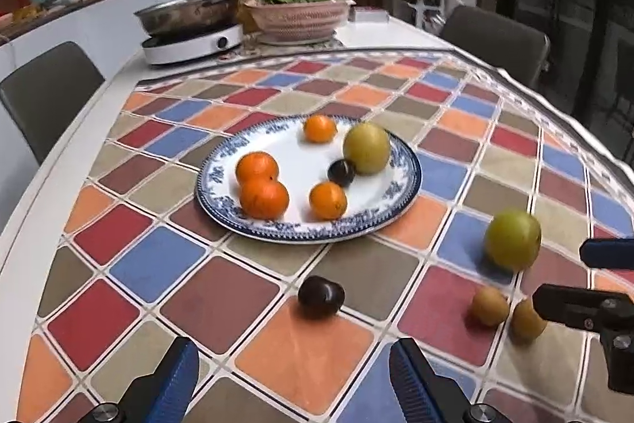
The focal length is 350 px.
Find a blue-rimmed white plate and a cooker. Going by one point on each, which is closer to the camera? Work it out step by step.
Blue-rimmed white plate: pixel (402, 202), depth ≈ 28.8 cm
Cooker: pixel (192, 29), depth ≈ 63.9 cm
Comparison: 28.8 < 63.9
Closer: blue-rimmed white plate
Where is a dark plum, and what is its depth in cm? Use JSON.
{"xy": [341, 173], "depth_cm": 31.2}
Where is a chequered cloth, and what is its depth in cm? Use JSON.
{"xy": [298, 369], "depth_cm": 21.1}
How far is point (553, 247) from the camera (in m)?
0.259
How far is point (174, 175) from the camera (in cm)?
36.7
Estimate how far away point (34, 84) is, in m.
0.608
